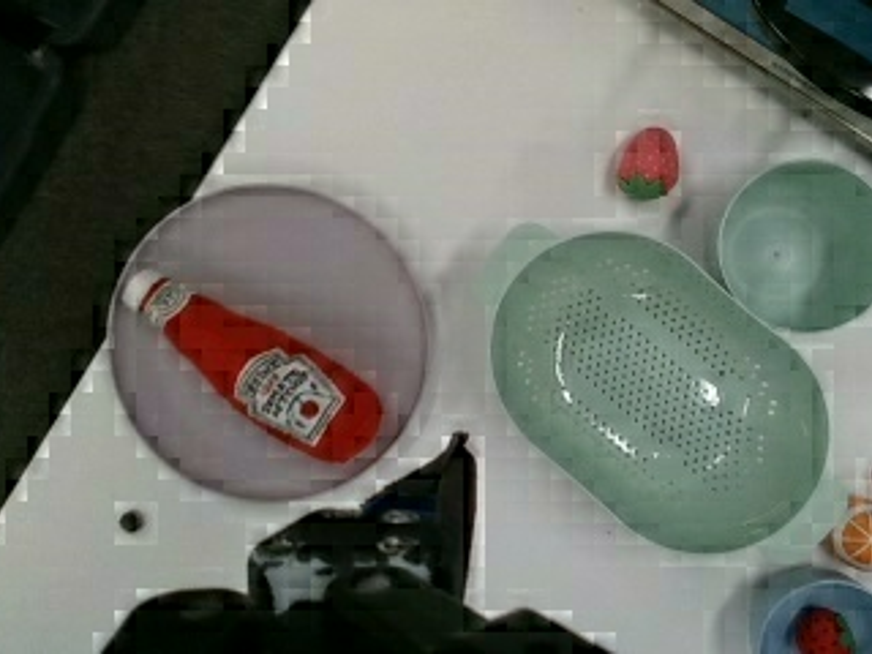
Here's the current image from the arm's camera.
Teleop here, how wide is the strainer @ x=595, y=369 so I can set the jaws?
12.9 cm

Along whichever side is longest, how long is the strainer @ x=595, y=369?
23.0 cm

How far is the ketchup bottle @ x=301, y=396 located from the strawberry @ x=647, y=173?
24.1 cm

